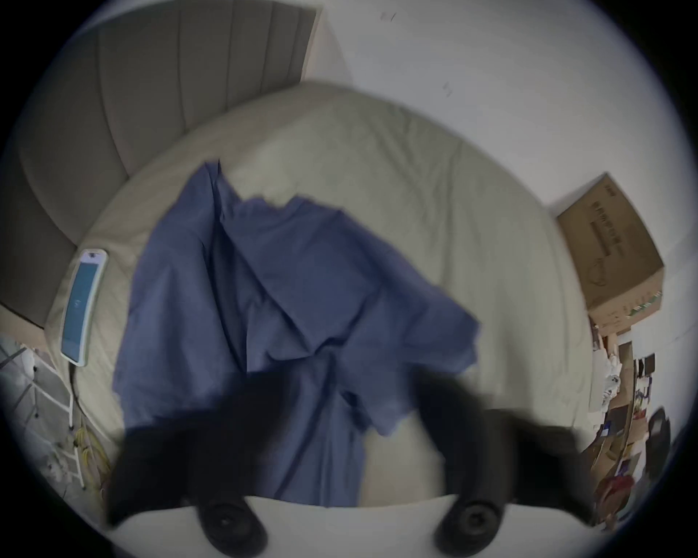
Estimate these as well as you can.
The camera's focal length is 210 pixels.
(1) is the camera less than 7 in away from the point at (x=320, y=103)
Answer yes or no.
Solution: No.
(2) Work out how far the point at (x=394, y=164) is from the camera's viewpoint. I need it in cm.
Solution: Looks like 35.6 cm.
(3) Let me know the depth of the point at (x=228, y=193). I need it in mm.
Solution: 212 mm or so.
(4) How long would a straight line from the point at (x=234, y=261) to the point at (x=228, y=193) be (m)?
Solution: Close to 0.099 m.
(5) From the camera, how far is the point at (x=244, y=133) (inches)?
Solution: Close to 11.8 in.
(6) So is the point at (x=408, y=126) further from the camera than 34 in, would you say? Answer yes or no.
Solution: No.
